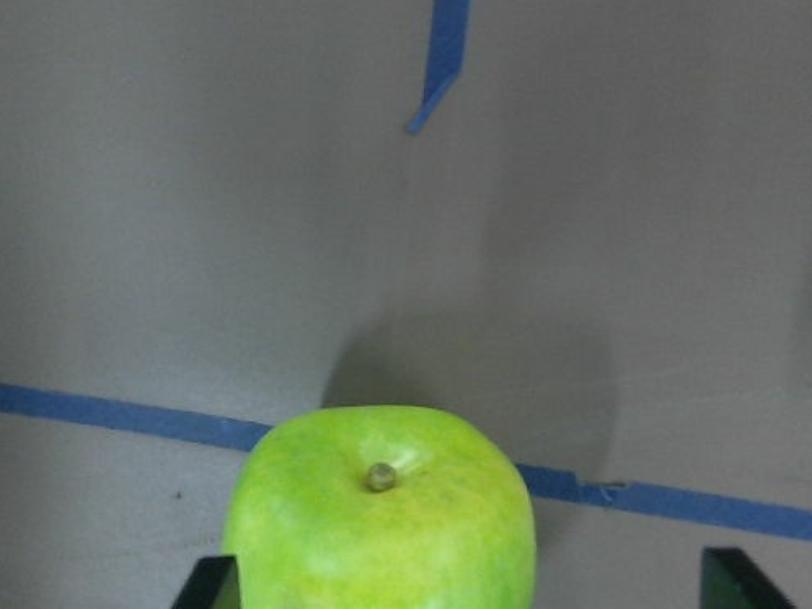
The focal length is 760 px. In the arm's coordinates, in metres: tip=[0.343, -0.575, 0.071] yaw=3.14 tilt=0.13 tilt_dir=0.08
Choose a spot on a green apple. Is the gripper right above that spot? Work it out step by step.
Green apple: pixel (379, 531)
Where the gripper would land: (467, 552)
Error right in the image ~ -0.019 m
Error up in the image ~ 0.004 m
Image right, in the arm's axes = (cos(yaw), sin(yaw)) = (cos(3.14), sin(3.14)) = (-1.000, 0.002)
Image up, in the arm's axes = (-sin(yaw), cos(yaw)) = (-0.002, -1.000)
Move = error right * image right + error up * image up = -0.019 * (-1.000, 0.002) + 0.004 * (-0.002, -1.000) = (0.019, -0.004) m
New position = tip + move = (0.343, -0.575) + (0.019, -0.004) = (0.362, -0.579) m
Distance to move = sqrt(0.019**2 + (-0.004)**2) = 0.019 m
Lined up (within 0.02 m)? 0.019 < 0.02, so yes
